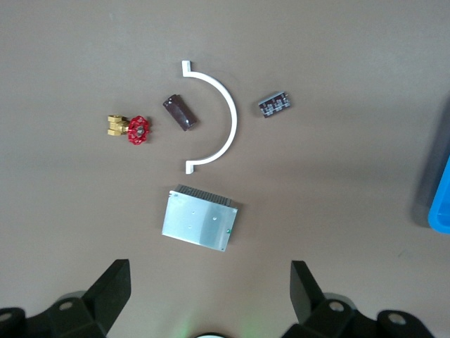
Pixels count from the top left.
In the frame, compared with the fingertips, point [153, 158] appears higher.
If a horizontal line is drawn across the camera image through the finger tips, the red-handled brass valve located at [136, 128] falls above it.
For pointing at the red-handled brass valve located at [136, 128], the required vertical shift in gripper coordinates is up.
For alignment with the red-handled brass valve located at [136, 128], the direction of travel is left.
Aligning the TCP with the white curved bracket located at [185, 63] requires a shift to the left.
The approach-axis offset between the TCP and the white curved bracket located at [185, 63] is 30.1 cm.
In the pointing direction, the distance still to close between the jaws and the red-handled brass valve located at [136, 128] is 31.9 cm.
